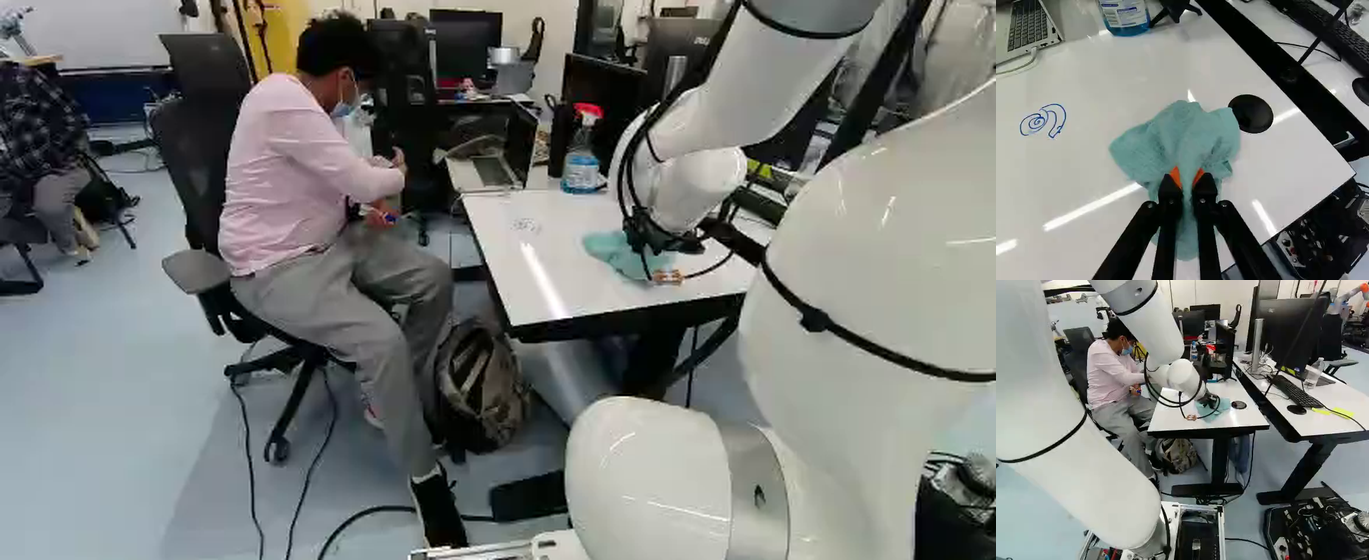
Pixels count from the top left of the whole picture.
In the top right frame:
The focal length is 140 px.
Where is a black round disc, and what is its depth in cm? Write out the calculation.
Location: (1251, 115)
Edge pixels: (1243, 94), (1262, 132)
Apparent span = sqrt((1262 - 1243)^2 + (132 - 94)^2) = 42 px
Physical span ≈ 8.8 cm
Depth = focal length * physical span / apparent span = 140 * 8.8 / 42 = 29.3 cm
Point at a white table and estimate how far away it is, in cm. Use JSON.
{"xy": [1083, 163], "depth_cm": 23.0}
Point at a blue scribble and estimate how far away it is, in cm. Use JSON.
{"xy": [1036, 121], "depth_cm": 25.5}
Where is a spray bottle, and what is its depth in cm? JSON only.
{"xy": [1125, 14], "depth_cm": 30.6}
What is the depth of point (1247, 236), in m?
0.096
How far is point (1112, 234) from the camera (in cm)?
19.4
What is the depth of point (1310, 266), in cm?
68.1
